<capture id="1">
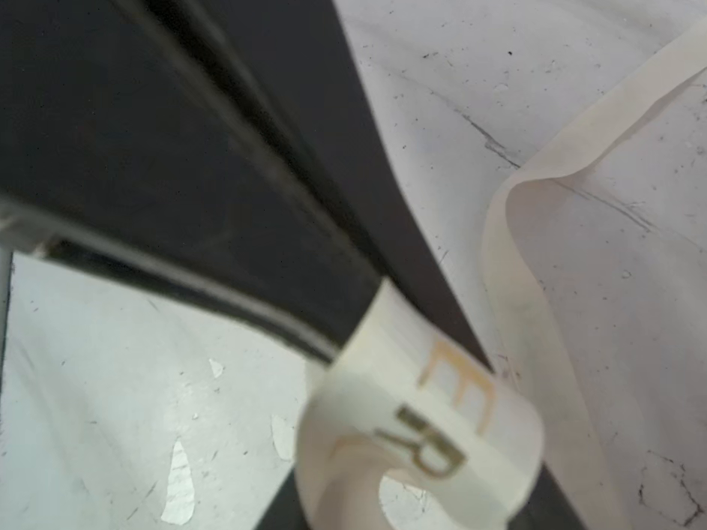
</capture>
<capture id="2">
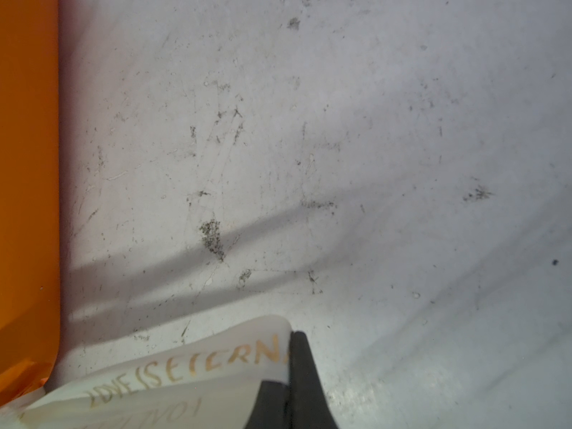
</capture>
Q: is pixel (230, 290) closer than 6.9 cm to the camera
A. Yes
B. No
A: B. No
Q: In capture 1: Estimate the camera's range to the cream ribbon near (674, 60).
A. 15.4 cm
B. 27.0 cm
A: B. 27.0 cm
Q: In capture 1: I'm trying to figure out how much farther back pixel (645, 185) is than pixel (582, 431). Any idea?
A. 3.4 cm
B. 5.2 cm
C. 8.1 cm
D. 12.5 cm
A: A. 3.4 cm
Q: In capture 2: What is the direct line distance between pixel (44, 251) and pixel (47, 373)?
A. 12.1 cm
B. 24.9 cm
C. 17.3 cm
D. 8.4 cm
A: D. 8.4 cm
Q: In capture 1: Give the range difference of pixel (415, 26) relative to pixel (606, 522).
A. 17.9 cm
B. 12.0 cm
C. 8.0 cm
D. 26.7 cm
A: B. 12.0 cm
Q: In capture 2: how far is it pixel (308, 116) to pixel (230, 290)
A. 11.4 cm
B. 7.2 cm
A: A. 11.4 cm
